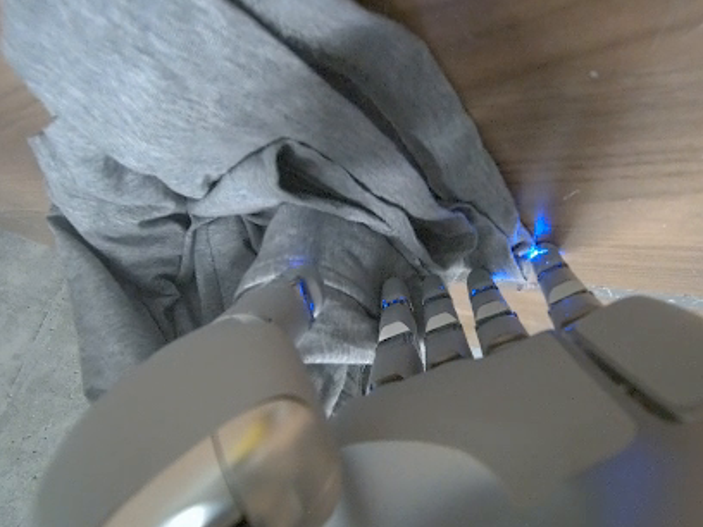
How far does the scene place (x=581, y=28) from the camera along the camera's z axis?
0.083m

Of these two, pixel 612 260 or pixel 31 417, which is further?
pixel 31 417

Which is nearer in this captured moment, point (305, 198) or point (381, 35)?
point (381, 35)

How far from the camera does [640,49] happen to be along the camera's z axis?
8.1cm

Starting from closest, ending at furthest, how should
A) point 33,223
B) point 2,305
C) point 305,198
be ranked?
point 305,198 → point 33,223 → point 2,305

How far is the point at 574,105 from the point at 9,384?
984 millimetres

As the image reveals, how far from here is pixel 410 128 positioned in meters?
0.121

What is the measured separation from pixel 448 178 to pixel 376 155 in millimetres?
28

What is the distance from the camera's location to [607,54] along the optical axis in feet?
0.280

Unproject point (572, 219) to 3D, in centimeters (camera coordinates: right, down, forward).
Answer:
(9.4, -1.7, 15.1)

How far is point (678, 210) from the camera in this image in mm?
124

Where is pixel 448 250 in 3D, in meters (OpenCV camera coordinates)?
(0.041, -0.005, 0.156)

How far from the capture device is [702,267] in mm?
150

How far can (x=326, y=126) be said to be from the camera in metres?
0.122

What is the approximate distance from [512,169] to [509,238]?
3.2 cm

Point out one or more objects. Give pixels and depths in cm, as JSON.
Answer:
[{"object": "crumpled fabric", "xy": [207, 111], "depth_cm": 12.5}]

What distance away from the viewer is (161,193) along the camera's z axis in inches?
6.61

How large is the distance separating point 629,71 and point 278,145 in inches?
4.04
